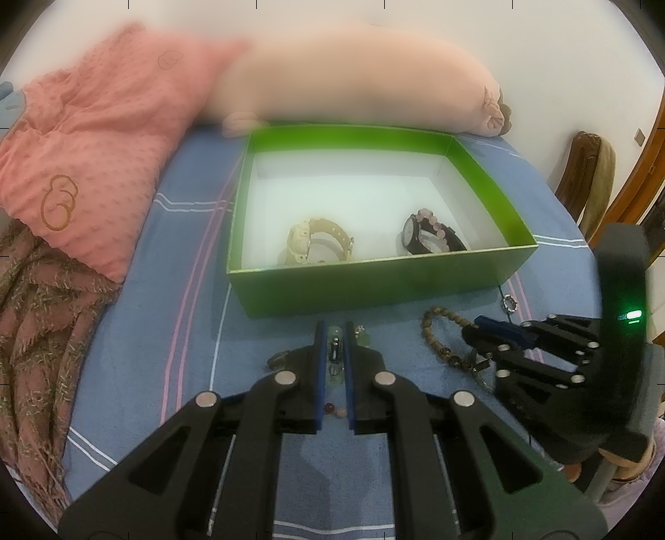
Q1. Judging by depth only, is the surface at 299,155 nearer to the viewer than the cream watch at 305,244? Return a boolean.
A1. False

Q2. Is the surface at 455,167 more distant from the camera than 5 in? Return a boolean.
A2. True

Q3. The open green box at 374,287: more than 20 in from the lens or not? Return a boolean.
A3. False

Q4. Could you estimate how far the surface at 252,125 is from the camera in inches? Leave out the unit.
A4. 15.1

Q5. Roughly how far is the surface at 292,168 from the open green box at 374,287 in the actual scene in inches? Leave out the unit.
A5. 8.0

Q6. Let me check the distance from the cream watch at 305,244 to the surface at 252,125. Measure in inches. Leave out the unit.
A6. 12.2

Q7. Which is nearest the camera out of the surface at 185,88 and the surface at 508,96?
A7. surface at 185,88

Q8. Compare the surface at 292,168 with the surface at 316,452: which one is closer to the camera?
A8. surface at 316,452

